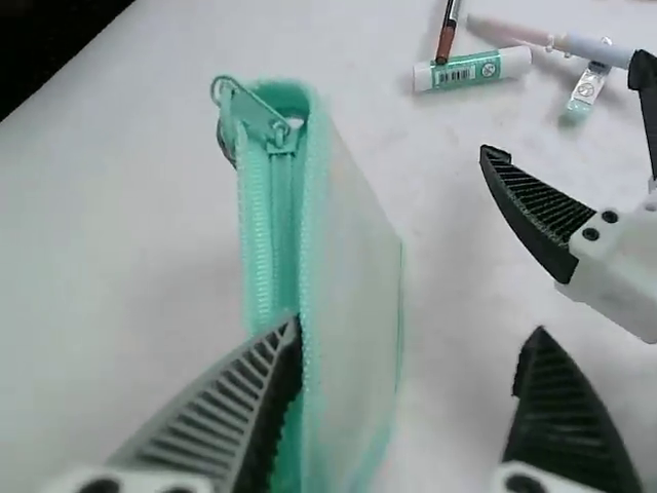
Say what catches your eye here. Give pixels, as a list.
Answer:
- teal pouch [339, 267]

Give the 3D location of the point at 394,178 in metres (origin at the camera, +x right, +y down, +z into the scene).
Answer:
(0.052, -0.053, 0.360)

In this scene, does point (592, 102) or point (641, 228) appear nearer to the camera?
point (641, 228)

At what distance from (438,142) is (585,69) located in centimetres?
11.7

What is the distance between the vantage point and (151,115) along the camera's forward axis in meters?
0.42

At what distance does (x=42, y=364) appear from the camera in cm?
38.4

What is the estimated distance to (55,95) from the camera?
460 millimetres

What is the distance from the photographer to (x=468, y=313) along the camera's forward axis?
32.4 cm

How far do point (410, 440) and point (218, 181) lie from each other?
250mm

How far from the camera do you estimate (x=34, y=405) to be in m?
0.38

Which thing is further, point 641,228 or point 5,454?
point 5,454

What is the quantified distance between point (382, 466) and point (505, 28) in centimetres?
34.1

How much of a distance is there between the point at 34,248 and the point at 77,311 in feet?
0.26

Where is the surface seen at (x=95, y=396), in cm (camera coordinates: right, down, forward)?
(-18.2, 11.9, 36.6)

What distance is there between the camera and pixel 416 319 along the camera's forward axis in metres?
0.33

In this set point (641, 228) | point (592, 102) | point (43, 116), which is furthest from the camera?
point (43, 116)

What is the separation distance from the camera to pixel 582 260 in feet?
0.63

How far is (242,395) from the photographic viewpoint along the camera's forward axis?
0.10 m
